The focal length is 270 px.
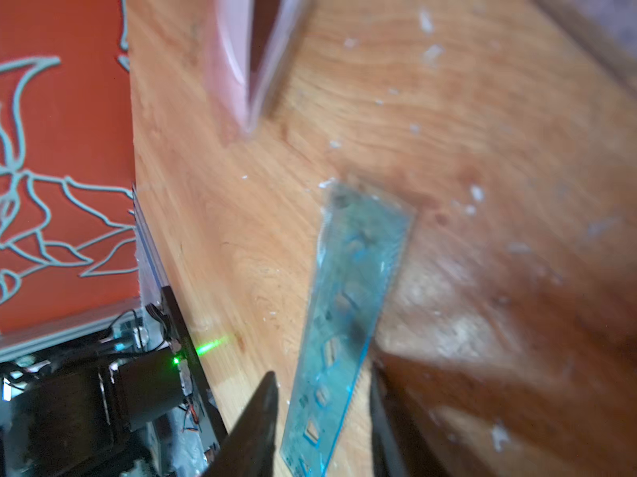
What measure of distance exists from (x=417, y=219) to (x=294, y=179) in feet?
0.193

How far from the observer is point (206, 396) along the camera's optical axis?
0.279m

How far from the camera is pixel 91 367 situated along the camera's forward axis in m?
0.244

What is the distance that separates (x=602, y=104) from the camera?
0.149 feet

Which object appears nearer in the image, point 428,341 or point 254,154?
point 428,341

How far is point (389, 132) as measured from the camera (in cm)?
7.8

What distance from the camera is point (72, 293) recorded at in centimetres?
53.4

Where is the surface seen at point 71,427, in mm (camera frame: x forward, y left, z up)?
(220, 195, -140)

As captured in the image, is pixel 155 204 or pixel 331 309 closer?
pixel 331 309

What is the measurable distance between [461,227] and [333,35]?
0.071 meters

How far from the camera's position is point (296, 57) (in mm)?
103

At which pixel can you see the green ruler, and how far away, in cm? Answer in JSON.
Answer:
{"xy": [349, 313], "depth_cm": 10.3}

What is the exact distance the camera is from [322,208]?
0.106 metres

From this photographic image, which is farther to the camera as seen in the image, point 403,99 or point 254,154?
point 254,154

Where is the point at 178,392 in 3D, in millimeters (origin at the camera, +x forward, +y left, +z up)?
(296, 150, -155)

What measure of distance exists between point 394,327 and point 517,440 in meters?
0.038

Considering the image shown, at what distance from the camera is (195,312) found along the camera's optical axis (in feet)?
0.904

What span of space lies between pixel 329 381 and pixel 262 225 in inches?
3.09
